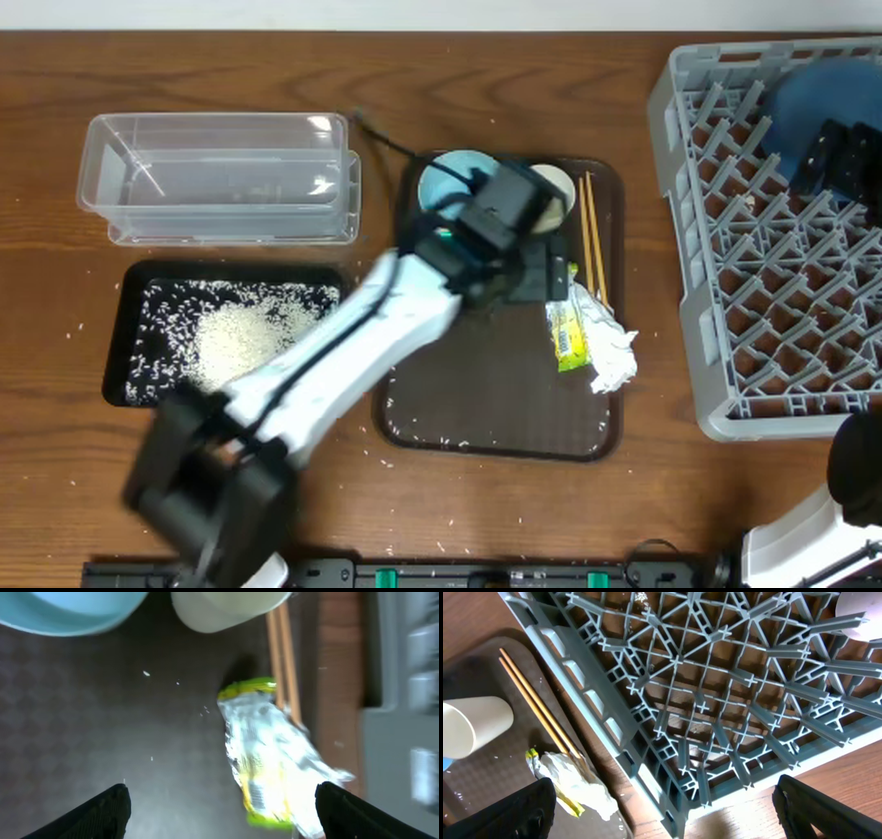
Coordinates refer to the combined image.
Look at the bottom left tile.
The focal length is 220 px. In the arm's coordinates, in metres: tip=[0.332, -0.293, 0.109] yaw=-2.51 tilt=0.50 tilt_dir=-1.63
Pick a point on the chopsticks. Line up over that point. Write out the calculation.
Chopsticks: pixel (283, 654)
Spot straight below the gripper: (178, 744)
Error right in the picture ≈ 0.098 m
Error up in the picture ≈ 0.085 m
Picture right, in the arm's axes = (cos(yaw), sin(yaw)) = (cos(-2.51), sin(-2.51)) = (-0.807, -0.590)
Picture up, in the arm's axes = (-sin(yaw), cos(yaw)) = (0.590, -0.807)
Move = error right × picture right + error up × picture up = 0.098 × (-0.807, -0.590) + 0.085 × (0.590, -0.807) = (-0.029, -0.126) m
Goal = tip + move = (0.332, -0.293) + (-0.029, -0.126) = (0.303, -0.419) m
Distance to move = √((-0.029)² + (-0.126)²) = 0.129 m
Lined up to begin with (within 0.02 m)? 0.129 ≥ 0.02, so no
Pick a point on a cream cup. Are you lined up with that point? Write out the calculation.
Cream cup: pixel (226, 608)
Spot straight below the gripper: (178, 744)
Error right in the picture ≈ 0.013 m
Error up in the picture ≈ 0.089 m
Picture right, in the arm's axes = (cos(yaw), sin(yaw)) = (cos(-2.51), sin(-2.51)) = (-0.807, -0.590)
Picture up, in the arm's axes = (-sin(yaw), cos(yaw)) = (0.590, -0.807)
Move = error right × picture right + error up × picture up = 0.013 × (-0.807, -0.590) + 0.089 × (0.590, -0.807) = (0.042, -0.079) m
Goal = tip + move = (0.332, -0.293) + (0.042, -0.079) = (0.374, -0.372) m
Distance to move = √(0.042² + (-0.079)²) = 0.089 m
Lined up (within 0.02 m)? 0.089 ≥ 0.02, so no
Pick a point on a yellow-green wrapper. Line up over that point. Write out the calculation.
Yellow-green wrapper: pixel (264, 763)
Spot straight below the gripper: (178, 744)
Error right in the picture ≈ 0.067 m
Error up in the picture ≈ -0.013 m
Picture right, in the arm's axes = (cos(yaw), sin(yaw)) = (cos(-2.51), sin(-2.51)) = (-0.807, -0.590)
Picture up, in the arm's axes = (-sin(yaw), cos(yaw)) = (0.590, -0.807)
Move = error right × picture right + error up × picture up = 0.067 × (-0.807, -0.590) + (-0.013) × (0.590, -0.807) = (-0.062, -0.029) m
Goal = tip + move = (0.332, -0.293) + (-0.062, -0.029) = (0.270, -0.322) m
Distance to move = √((-0.062)² + (-0.029)²) = 0.068 m
Lined up to begin with (within 0.02 m)? 0.068 ≥ 0.02, so no
